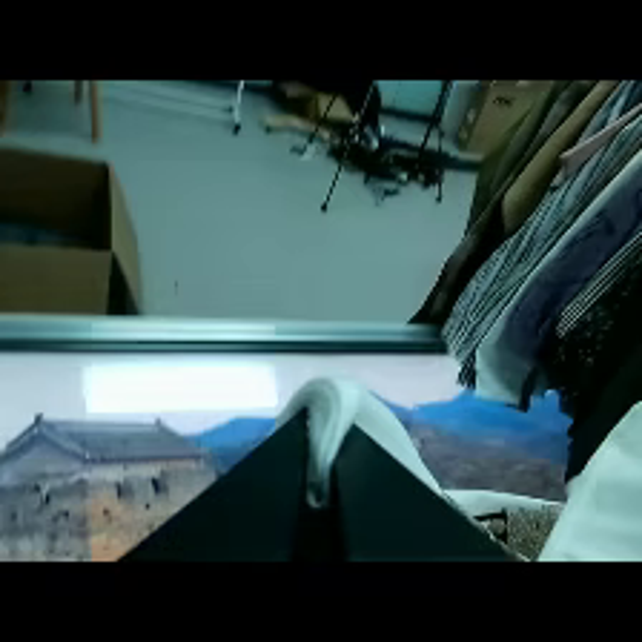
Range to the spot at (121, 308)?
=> Somewhere near 2.09 meters.
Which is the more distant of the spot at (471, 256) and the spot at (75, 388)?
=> The spot at (471, 256), it's more distant.
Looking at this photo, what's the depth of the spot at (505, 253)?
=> Roughly 1.31 meters from the viewpoint.
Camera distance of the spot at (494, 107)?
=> That's 5.09 meters.
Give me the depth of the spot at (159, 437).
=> About 0.97 meters from the camera.
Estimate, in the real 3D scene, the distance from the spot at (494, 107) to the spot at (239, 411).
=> I'd say 4.67 meters.
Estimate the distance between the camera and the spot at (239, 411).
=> The camera is 1.06 meters from the spot at (239, 411).
